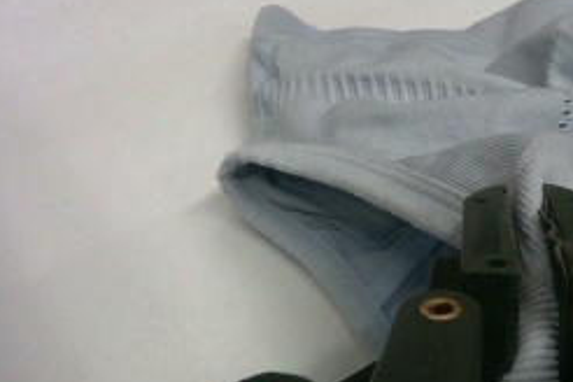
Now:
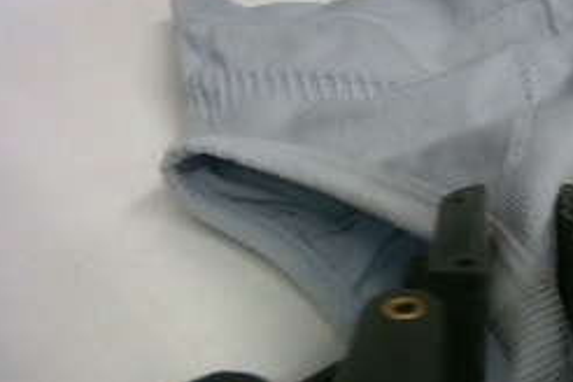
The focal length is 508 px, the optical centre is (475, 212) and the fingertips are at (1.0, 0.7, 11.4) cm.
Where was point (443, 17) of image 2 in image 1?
[502, 50]
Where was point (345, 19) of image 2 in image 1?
[411, 43]
